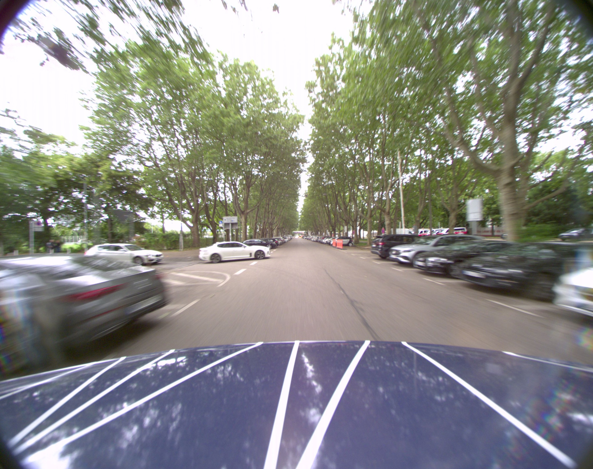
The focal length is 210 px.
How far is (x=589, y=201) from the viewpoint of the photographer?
26.0 meters

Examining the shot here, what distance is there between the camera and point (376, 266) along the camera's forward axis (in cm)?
1112

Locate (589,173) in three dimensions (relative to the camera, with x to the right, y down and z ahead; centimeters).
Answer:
(3439, -741, 2451)

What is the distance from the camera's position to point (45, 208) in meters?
22.0

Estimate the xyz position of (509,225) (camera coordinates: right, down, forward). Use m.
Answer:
(10.02, -0.54, 9.83)

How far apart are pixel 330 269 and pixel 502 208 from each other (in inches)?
347

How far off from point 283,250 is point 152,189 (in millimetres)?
21856

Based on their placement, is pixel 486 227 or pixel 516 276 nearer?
pixel 516 276

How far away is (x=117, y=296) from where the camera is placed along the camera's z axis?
297 cm

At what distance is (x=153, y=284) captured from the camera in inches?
148

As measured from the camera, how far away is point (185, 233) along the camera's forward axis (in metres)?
29.0

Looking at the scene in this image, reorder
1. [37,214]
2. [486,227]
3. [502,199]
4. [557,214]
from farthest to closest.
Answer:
[486,227], [557,214], [37,214], [502,199]

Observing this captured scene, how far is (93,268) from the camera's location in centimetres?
361

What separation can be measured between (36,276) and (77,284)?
624 millimetres

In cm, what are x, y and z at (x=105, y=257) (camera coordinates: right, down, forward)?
(-1205, 132, 1306)

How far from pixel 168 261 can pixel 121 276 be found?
14.7 m

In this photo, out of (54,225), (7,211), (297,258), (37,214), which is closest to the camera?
(297,258)

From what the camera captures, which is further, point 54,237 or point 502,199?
point 54,237

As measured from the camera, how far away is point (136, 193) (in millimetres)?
23808

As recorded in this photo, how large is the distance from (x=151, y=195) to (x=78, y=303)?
30.6 metres

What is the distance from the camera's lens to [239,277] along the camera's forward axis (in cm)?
886

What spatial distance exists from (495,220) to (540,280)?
46651 mm

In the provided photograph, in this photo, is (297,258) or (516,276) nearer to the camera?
(516,276)
